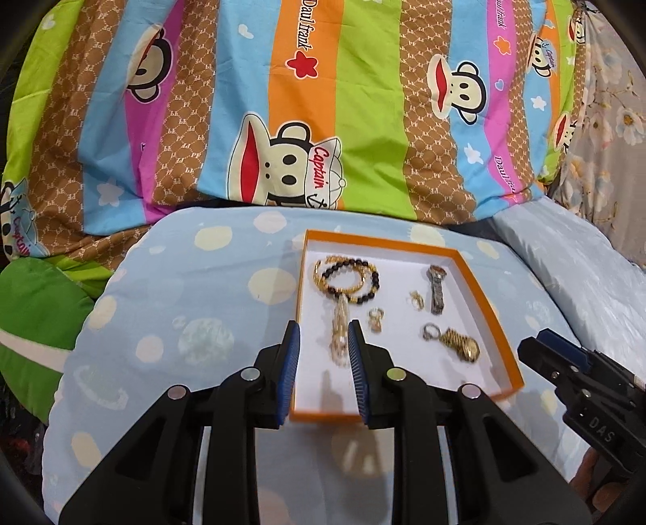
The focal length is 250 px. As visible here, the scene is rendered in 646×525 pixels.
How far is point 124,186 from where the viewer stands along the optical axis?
1.204 ft

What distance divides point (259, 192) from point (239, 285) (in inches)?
8.79

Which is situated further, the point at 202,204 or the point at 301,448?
the point at 202,204

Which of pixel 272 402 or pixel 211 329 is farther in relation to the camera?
pixel 211 329

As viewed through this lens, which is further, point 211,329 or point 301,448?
point 211,329

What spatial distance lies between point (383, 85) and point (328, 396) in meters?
0.55

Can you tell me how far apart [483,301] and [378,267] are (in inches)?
5.37

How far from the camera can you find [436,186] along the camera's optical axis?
44.5 cm

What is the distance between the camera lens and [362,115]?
418 mm

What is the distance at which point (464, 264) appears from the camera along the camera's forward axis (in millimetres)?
287

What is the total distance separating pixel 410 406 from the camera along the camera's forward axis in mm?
59

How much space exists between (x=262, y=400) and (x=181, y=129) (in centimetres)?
51.6

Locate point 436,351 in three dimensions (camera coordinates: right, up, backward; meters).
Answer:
(0.111, -0.087, -0.213)

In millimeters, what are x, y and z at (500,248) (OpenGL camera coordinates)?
(348, 26, -396)

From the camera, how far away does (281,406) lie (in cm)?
6.8

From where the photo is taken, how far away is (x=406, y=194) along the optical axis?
18.68 inches

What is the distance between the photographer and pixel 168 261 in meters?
0.26

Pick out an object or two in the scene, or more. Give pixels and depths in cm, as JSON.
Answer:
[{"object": "box", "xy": [403, 339], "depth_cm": 22.3}]
